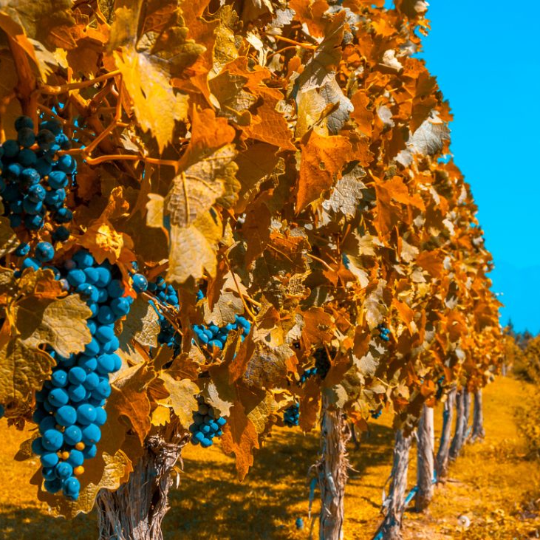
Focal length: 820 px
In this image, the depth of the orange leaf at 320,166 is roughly 1.07 m.
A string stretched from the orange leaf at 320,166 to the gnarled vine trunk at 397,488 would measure 2.59 m.
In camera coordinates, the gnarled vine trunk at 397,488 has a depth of 3.41 m.
